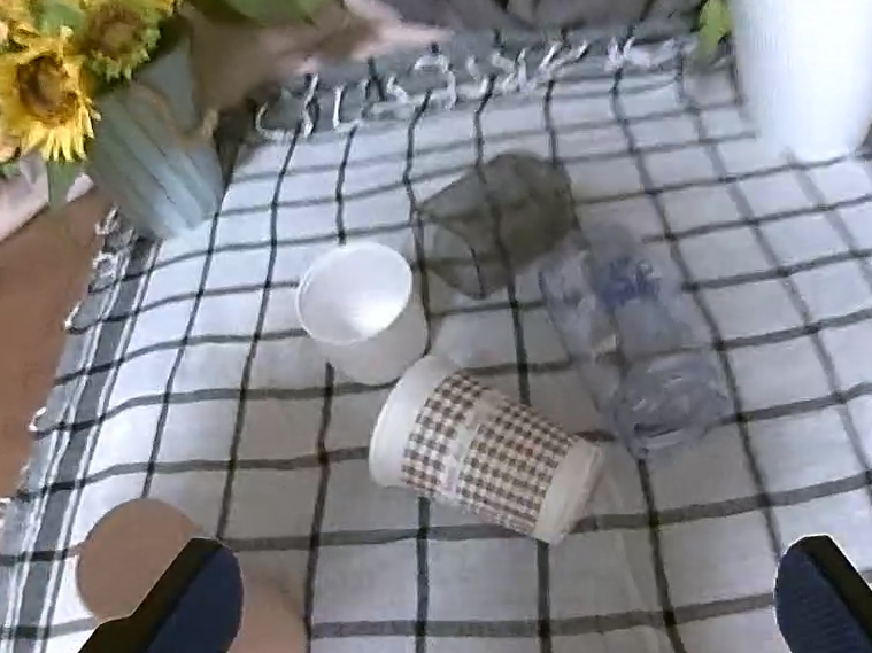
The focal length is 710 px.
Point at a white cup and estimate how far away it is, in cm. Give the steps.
Pixel: (360, 302)
Opposite edges: (320, 348), (413, 274)
Size in the image = √((413 − 320)² + (348 − 274)²) = 119 px
Actual size ≈ 6.5 cm
Depth = focal length × actual size / size in the image = 710 × 6.5 / 119 = 38.8 cm
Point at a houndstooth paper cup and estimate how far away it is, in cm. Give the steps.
Pixel: (449, 437)
Opposite edges: (466, 507), (505, 396)
Size in the image = √((505 − 466)² + (507 − 396)²) = 118 px
Actual size ≈ 5.3 cm
Depth = focal length × actual size / size in the image = 710 × 5.3 / 118 = 31.9 cm
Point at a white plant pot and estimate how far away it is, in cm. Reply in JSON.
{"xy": [813, 44], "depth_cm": 42.2}
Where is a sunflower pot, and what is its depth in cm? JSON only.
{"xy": [149, 157], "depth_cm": 50.2}
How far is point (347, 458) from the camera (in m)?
0.38
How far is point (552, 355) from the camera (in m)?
0.41
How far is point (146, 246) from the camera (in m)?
0.57
